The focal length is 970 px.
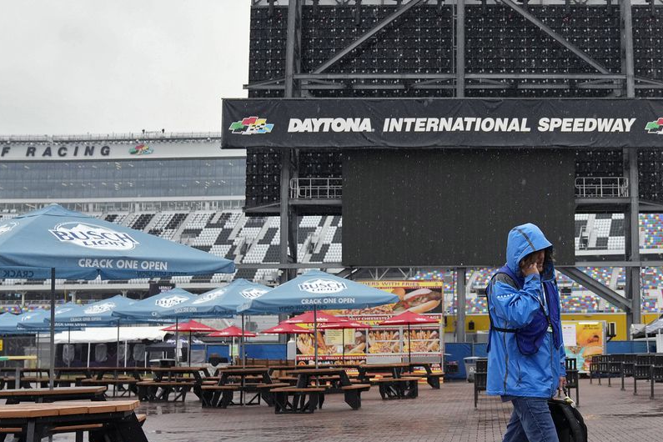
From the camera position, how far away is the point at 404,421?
48.1 feet

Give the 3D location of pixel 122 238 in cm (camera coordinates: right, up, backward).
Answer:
(-179, -15, -852)

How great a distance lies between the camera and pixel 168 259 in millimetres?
8539

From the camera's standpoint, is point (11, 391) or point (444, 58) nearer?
point (11, 391)

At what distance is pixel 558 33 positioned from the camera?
38393 millimetres

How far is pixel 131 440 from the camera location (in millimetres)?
6053

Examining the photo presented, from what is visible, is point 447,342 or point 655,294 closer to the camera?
point 447,342

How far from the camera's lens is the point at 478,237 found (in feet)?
117

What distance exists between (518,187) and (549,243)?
30801mm

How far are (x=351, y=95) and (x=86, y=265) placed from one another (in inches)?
1245

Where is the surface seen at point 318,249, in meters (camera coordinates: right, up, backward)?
(-0.93, -2.05, -69.29)

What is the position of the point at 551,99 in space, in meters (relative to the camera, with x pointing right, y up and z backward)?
(8.14, 4.50, -35.76)

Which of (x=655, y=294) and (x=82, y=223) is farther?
(x=655, y=294)

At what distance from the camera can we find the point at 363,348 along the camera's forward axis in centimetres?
3114

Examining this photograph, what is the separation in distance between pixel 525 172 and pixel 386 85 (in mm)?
6726

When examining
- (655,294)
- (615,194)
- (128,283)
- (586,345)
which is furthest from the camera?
(128,283)

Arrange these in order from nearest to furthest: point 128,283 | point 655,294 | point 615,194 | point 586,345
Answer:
point 586,345
point 615,194
point 655,294
point 128,283

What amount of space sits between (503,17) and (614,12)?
4418mm

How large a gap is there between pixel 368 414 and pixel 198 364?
59.2ft

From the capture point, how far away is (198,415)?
17.3m

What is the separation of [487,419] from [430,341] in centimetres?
1650

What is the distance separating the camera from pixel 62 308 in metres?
25.5

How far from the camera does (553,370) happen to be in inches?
219
